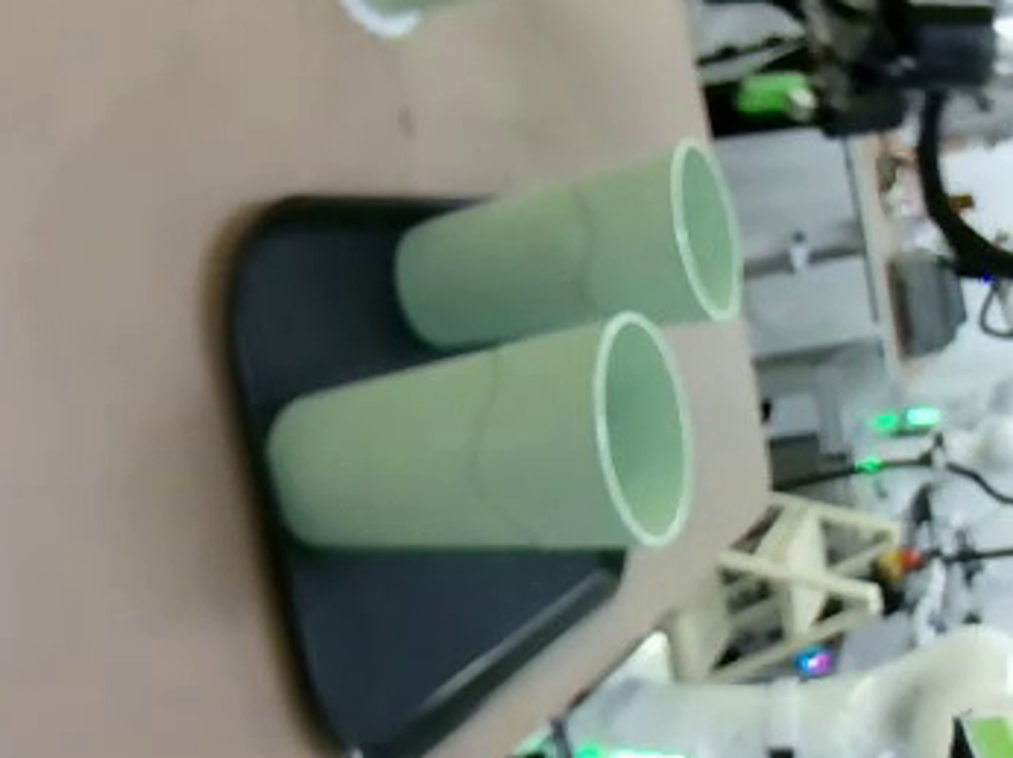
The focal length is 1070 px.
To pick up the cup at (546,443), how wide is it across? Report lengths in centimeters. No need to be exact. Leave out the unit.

7

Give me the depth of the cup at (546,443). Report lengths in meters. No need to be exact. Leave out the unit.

0.36

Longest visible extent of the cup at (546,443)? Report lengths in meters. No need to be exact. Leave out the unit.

0.17

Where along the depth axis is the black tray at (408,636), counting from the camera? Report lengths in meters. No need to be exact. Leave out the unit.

0.50

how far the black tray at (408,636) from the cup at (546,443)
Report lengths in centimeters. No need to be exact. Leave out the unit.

19

